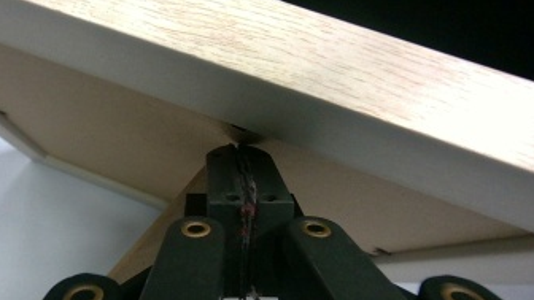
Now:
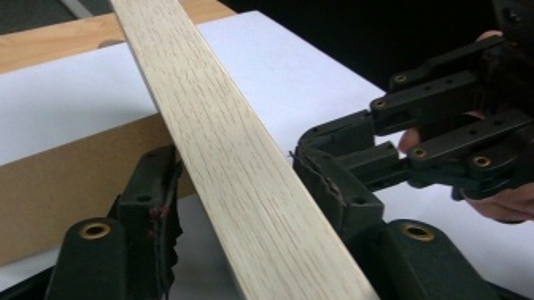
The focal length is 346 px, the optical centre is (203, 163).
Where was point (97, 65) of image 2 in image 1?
hidden
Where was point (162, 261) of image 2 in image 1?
on the gripper
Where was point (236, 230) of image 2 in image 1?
moved
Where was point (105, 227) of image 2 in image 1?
on the gripper
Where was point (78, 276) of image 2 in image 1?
on the gripper
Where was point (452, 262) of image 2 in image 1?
on the gripper
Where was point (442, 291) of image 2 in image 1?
on the gripper
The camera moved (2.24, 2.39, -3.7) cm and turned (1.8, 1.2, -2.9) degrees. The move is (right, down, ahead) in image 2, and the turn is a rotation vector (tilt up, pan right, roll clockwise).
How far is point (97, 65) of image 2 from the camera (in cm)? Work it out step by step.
Same point in image 1: hidden, so can't triangulate
Estimated depth ≈ 39.0 cm
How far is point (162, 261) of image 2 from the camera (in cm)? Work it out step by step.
Same point in image 1: it moves with the camera, so can't triangulate
Estimated depth ≈ 7.8 cm
